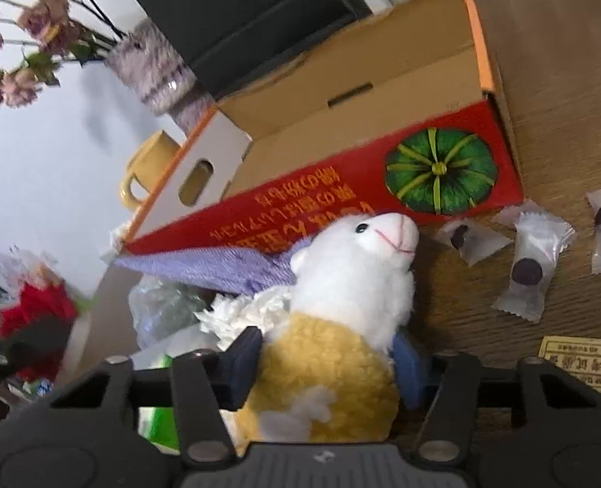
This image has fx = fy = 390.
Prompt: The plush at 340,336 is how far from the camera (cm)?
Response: 12.6

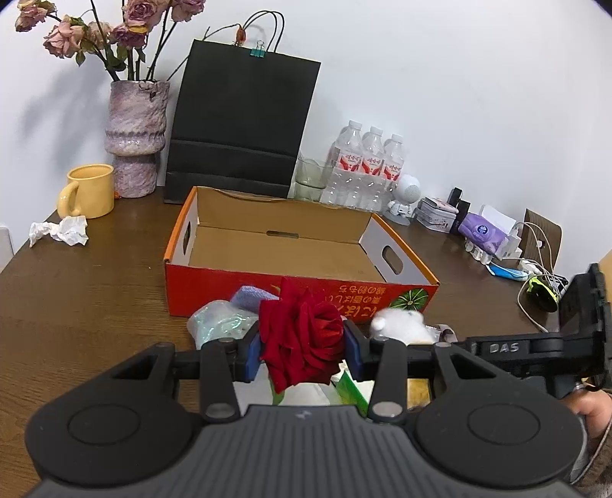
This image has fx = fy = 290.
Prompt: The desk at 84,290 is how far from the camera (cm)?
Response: 27.0

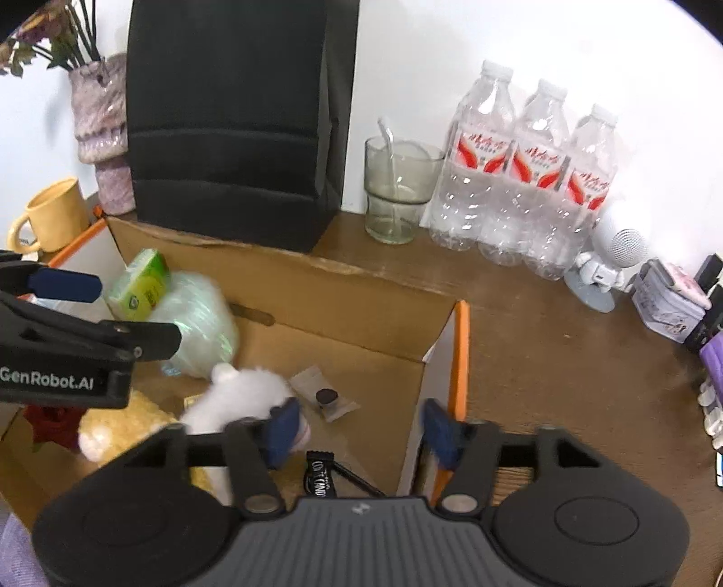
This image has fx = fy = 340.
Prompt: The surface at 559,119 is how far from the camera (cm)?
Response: 25.8

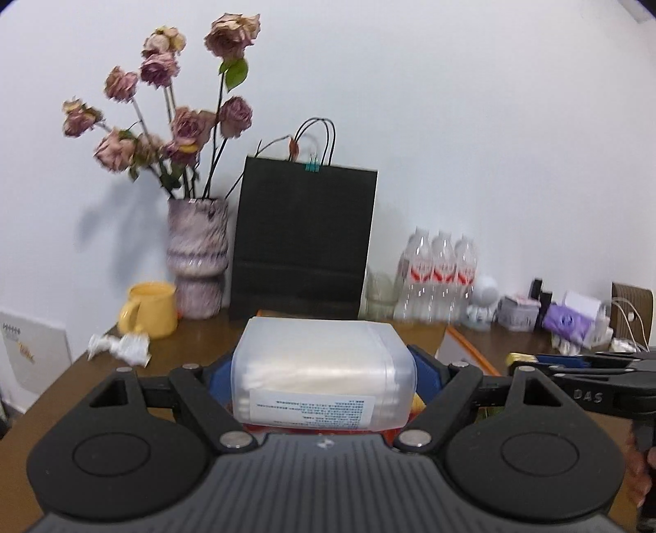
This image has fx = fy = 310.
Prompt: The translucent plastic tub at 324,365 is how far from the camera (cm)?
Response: 11.5

